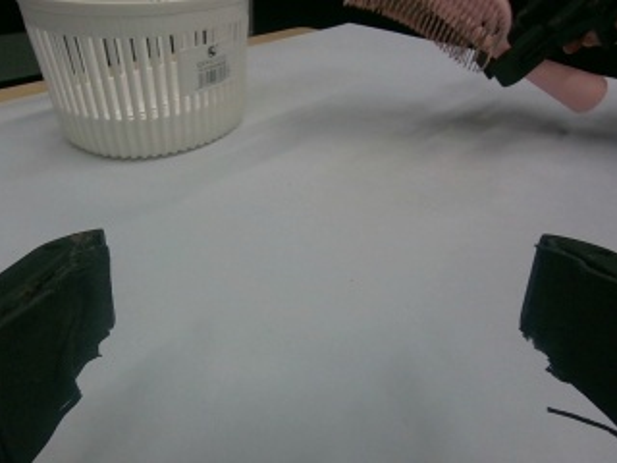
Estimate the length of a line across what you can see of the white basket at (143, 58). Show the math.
Actual size: about 13.7 cm
Edge pixels: (45, 79), (243, 79)
Size in the image = 243 - 45 = 198 px
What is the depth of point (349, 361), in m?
0.173
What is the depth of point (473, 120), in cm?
38.5
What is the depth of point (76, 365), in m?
0.074
